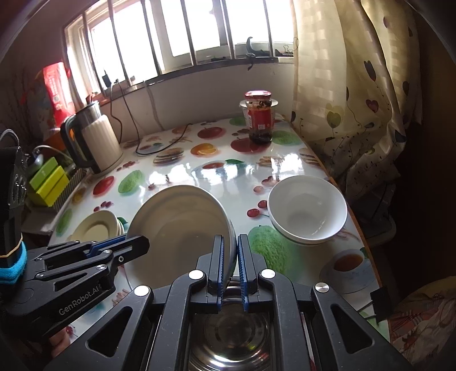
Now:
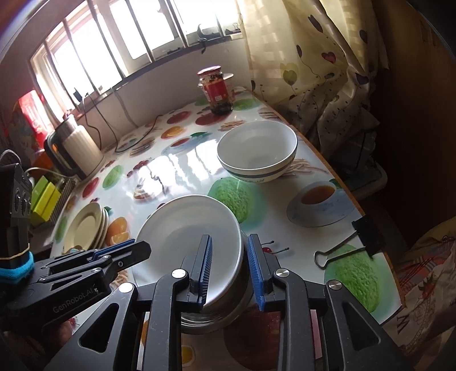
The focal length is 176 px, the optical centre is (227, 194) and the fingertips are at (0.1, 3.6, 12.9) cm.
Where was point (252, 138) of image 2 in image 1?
[302, 195]
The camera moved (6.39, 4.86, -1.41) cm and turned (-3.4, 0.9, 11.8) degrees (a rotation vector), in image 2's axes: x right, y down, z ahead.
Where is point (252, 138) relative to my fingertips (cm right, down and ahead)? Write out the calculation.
Match in image 1: (302, 195)
Lens distortion: too large to triangulate
Depth by eye ≈ 26.0 cm
Right of the camera ≈ 3.8 cm
Down from the camera ≈ -8.6 cm
From the fingertips = (right, down, depth) - fingertips = (3.8, -8.6, 26.0) - (0.1, 3.6, 12.9) = (3.7, -12.2, 13.1) cm
If I closed now, would that point be between the fingertips? no
